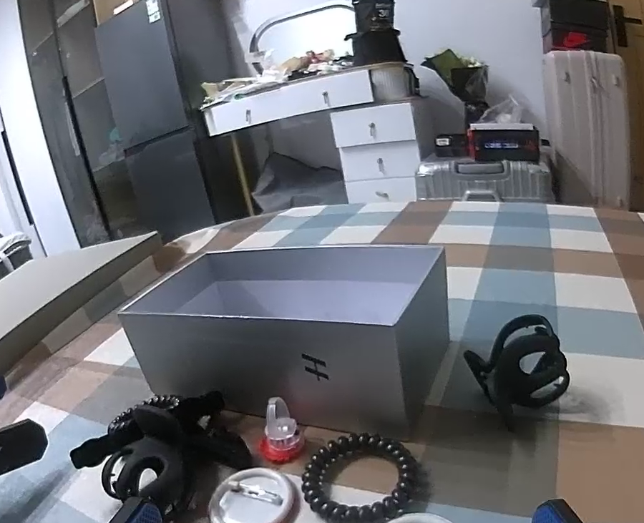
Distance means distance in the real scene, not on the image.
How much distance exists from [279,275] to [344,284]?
0.050 meters

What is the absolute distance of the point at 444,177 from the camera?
1.464 m

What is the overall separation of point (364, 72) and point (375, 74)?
1.81 inches

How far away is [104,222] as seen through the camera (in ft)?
8.818

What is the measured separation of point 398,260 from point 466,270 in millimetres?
135

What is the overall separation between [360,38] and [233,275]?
164.8 centimetres

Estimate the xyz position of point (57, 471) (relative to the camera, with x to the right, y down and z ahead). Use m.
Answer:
(-0.171, 0.120, 0.220)

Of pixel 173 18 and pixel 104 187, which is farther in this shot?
pixel 104 187

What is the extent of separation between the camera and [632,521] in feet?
0.397

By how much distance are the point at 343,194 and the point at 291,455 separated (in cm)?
185.3

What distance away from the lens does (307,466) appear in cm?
18.5

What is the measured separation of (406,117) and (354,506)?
66.18 inches

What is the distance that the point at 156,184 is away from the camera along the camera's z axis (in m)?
2.247

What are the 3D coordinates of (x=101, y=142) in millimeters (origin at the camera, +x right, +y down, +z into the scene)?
(-1333, -804, 2420)

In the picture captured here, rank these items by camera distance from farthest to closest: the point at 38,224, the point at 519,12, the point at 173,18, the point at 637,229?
the point at 38,224
the point at 173,18
the point at 519,12
the point at 637,229

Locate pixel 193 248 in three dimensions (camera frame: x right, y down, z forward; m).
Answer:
(-0.179, -0.023, 0.607)

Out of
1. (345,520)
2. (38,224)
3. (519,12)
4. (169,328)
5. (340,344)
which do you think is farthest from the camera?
(38,224)

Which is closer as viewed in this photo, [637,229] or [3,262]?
[637,229]

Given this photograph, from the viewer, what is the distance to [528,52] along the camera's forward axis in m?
1.693

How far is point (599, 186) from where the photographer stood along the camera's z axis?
1.392m

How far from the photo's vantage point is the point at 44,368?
362 mm

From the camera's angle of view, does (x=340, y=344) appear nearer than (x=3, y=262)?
Yes

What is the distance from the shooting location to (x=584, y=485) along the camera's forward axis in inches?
5.76
